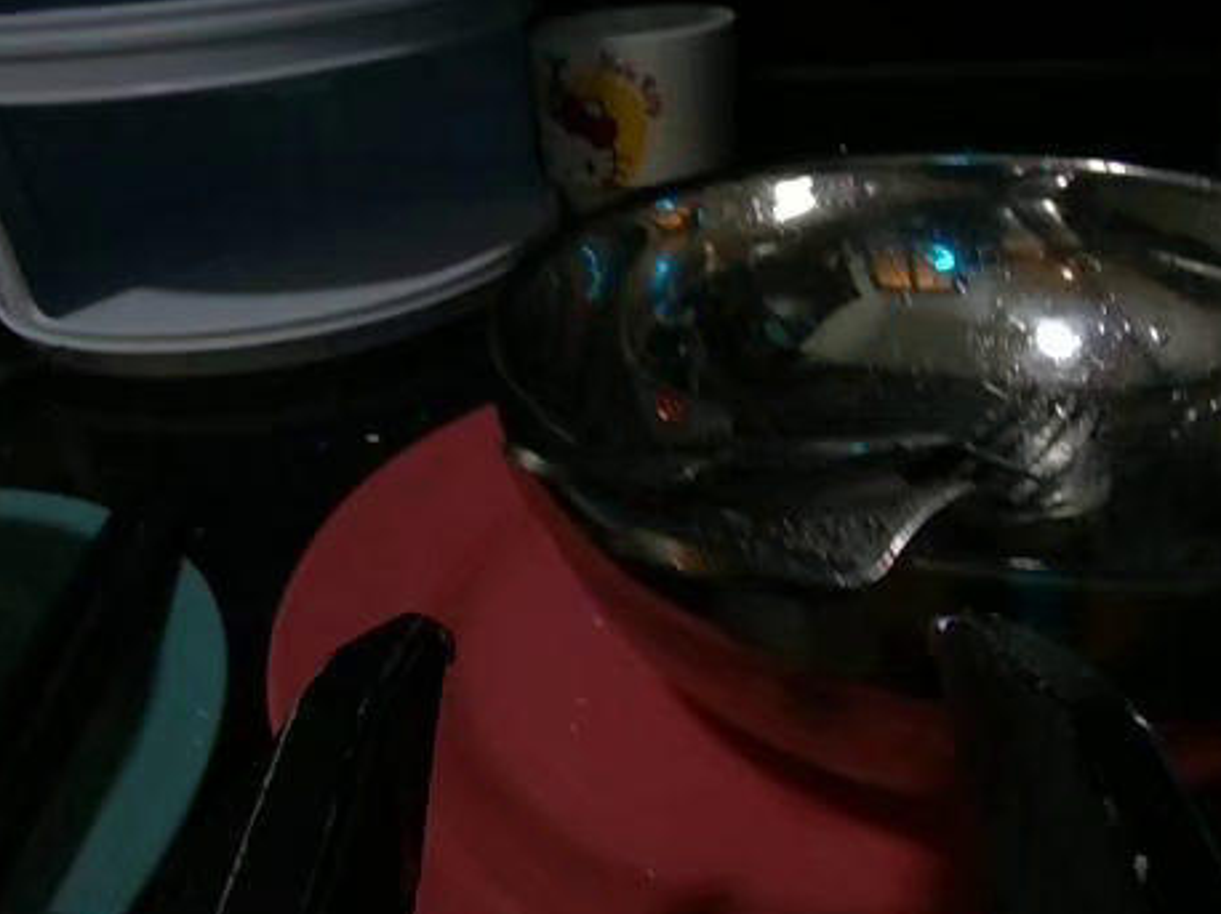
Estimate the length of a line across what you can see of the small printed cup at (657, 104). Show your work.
Physical size ≈ 7.9 cm
Endpoints: (541, 112), (732, 100)
Apparent size = sqrt((732 - 541)^2 + (112 - 100)^2) = 191 px
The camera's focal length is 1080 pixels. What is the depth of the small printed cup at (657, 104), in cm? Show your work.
Distance from the camera = focal length * physical size / apparent size = 1080 * 7.9 / 191 = 44.7 cm
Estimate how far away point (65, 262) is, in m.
0.40
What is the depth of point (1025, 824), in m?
0.09
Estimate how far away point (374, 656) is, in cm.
9.5
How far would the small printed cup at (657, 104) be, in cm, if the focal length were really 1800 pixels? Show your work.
Distance from the camera = focal length * physical size / apparent size = 1800 * 7.9 / 191 = 74.5 cm
